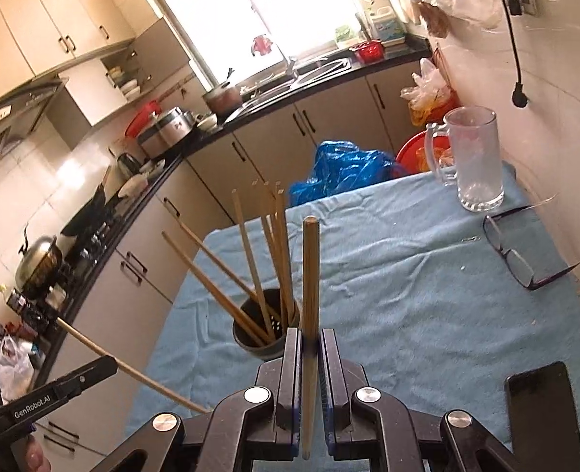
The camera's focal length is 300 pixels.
Point (441, 240) vs point (351, 162): is the first one farther from the camera? Return a boolean. Answer: false
Say the depth of point (523, 262). Use centimetres. No need to be exact. Just the number. Answer: 29
How far from the camera would you say point (109, 309) is, in centimetres? No need to be exact. Just the number. Answer: 98
Estimate the depth separation of point (153, 74) relative to point (92, 405). Use centimetres. No need to be exact. Just the number. Answer: 98
